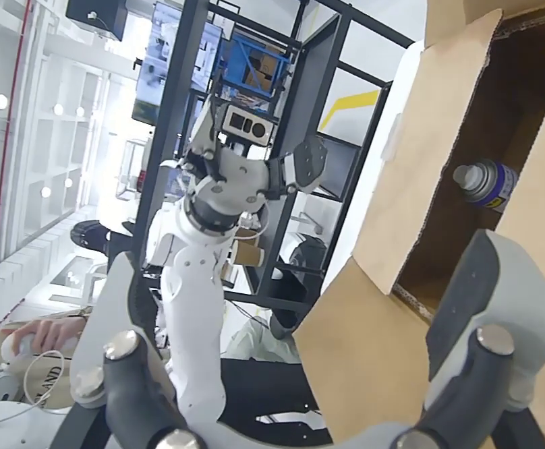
1. If I drew a straight line from pixel <190, 43> to the spray can at <488, 183>, how long would it be?
Options: 108 cm | 46 cm | 30 cm | 71 cm
71 cm
2. Hey, which is nearer the camera, pixel <334, 331> or the spray can at <488, 183>?
Options: the spray can at <488, 183> | pixel <334, 331>
the spray can at <488, 183>
3. What's the depth of pixel <200, 137> in this frame?
Options: 30 cm | 14 cm
30 cm
4. Less than 100 cm between the lens and pixel <190, 43>?
Options: No | Yes
Yes
5. What is the distance between the camera and pixel <249, 121>?
Options: 40 cm | 19 cm | 9 cm | 5 cm
40 cm
6. Assess if pixel <423, 210> is at a larger distance from the camera than pixel <517, 434>.
Options: No | Yes
Yes
